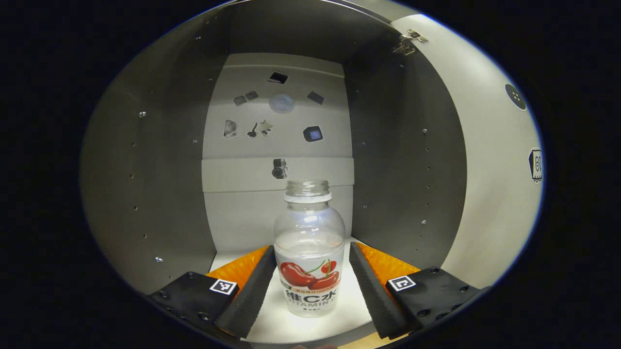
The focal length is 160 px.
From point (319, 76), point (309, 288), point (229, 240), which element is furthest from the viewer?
point (319, 76)

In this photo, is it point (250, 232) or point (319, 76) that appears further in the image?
point (319, 76)

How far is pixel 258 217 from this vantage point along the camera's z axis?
0.310 metres

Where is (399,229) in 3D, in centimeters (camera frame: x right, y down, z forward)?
(15.9, 11.0, 24.4)

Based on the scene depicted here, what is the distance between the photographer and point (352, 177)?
15.20 inches

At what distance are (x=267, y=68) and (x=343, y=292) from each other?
1.904 feet

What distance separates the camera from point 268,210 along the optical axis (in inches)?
12.51

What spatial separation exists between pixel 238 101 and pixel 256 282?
1.264 ft

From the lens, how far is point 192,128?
21.0cm

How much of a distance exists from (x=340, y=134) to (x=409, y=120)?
194mm

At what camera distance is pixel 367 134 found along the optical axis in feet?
1.084

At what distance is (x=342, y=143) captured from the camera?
384mm

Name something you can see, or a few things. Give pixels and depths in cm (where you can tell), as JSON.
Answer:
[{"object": "white shelf", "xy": [356, 295]}, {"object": "bottle", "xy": [309, 257], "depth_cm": 10.4}, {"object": "cabinet", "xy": [150, 160]}]

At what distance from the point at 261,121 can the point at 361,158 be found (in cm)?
25.2

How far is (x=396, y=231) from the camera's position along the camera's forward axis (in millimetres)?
251

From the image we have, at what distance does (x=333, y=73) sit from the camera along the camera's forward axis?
37.6 cm

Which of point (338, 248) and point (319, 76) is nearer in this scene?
point (338, 248)

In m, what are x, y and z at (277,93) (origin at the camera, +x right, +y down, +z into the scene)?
(-0.089, -0.235, 0.329)
